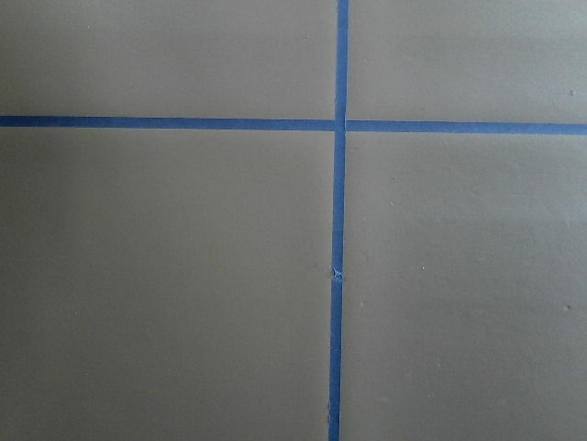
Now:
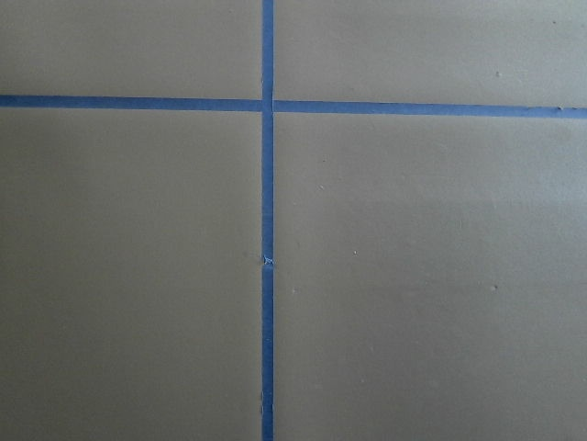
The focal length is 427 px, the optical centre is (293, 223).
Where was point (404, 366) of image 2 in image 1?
[471, 383]
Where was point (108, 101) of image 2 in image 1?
[194, 122]
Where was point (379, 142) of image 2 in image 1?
[449, 160]
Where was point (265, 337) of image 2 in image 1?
[333, 348]
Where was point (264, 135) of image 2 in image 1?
[336, 153]
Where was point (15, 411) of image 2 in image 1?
[100, 405]
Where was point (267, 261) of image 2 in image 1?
[336, 274]
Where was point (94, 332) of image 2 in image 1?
[174, 335]
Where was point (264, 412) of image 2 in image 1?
[331, 422]
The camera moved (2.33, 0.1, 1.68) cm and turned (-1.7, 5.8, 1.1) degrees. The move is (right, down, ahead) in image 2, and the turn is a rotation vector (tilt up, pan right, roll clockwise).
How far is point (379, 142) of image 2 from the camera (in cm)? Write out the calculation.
Match in image 1: (449, 160)
Lens distortion: small
Corrected for the turn = (449, 160) rotated by (1.7, -5.8, -1.1) degrees = (401, 147)
Parallax in x = 401 - 379 = 22 px
Pixels from centre = 401 - 293 = 108 px
Depth = (focal length * move right - pixels from centre * move ahead) / parallax = (427 * 2.33 - 108 * 1.68) / 22 = (994.91 - 181.44) / 22 = 813.47 / 22 = 37.0 cm
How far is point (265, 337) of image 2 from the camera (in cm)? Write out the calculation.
Match in image 1: (333, 348)
Lens distortion: small
Corrected for the turn = (333, 348) rotated by (1.7, -5.8, -1.1) degrees = (292, 333)
Parallax in x = 292 - 265 = 27 px
Pixels from centre = 292 - 293 = -1 px
Depth = (focal length * move right - pixels from centre * move ahead) / parallax = (427 * 2.33 - (-1) * 1.68) / 27 = (994.91 - (-1.68)) / 27 = 996.59 / 27 = 36.9 cm
